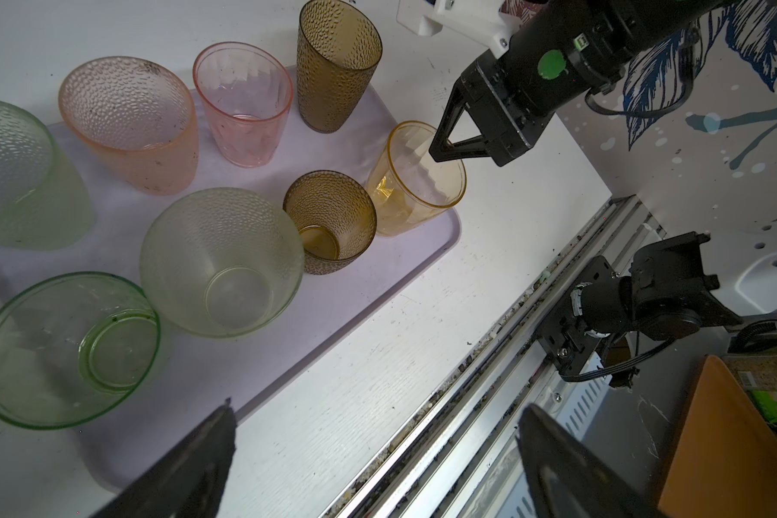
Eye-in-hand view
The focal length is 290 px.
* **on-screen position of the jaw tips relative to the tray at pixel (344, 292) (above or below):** below
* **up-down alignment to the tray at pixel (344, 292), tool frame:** down by 7.7 centimeters
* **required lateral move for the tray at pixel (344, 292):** left
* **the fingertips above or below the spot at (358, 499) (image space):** above
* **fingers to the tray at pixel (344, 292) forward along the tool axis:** 18.5 centimeters
